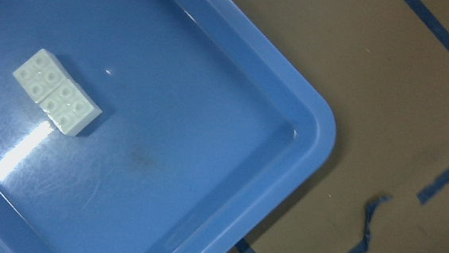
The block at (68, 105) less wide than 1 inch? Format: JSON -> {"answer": false}
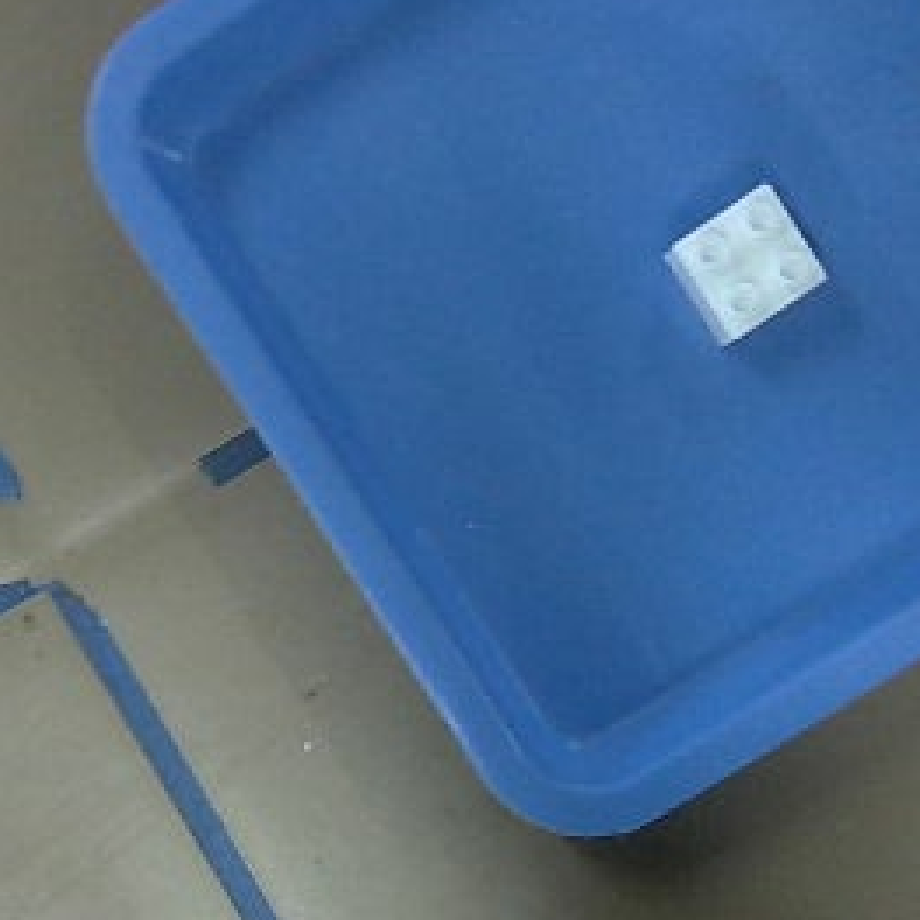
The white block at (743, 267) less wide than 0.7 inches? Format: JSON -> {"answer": false}
